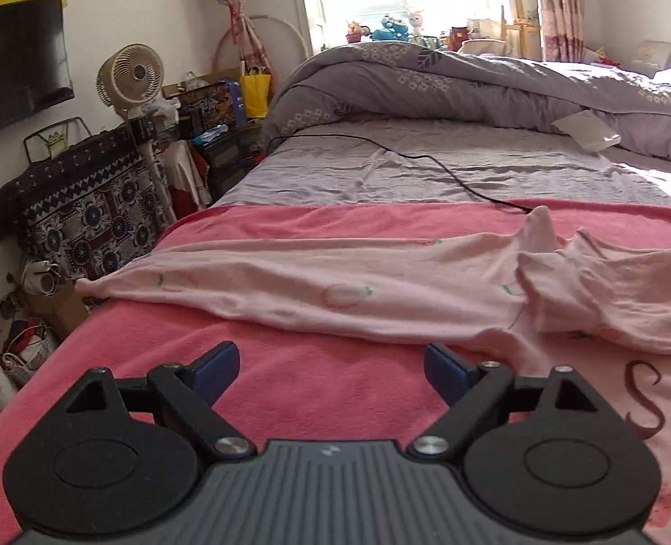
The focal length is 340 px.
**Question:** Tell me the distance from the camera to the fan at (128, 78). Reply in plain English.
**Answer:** Depth: 90.6 cm.

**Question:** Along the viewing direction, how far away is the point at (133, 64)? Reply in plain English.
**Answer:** 90.1 cm, roughly.

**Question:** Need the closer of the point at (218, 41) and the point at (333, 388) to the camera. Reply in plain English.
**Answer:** The point at (333, 388), by the look of it.

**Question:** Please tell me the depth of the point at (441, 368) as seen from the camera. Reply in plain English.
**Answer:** Its depth is about 12.3 cm.

